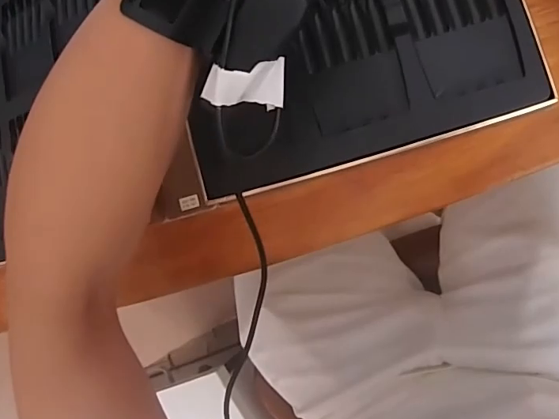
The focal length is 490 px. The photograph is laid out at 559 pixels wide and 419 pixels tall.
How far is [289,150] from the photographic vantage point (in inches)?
11.51

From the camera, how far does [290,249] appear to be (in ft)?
1.02

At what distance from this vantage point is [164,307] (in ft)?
4.70

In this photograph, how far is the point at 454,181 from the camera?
0.909ft

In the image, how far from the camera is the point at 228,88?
0.22m

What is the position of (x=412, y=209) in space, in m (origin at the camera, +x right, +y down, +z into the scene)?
(0.081, 0.000, 0.288)

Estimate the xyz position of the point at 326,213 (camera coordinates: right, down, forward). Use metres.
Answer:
(0.029, 0.002, 0.299)

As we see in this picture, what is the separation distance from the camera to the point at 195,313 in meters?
1.41

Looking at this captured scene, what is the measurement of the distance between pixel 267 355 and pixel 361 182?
0.35 metres

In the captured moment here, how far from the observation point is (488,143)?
0.27 m

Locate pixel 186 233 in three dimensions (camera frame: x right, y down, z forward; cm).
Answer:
(-6.5, 1.8, 33.6)

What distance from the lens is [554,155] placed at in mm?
257

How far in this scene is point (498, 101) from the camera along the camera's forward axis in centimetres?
24.6
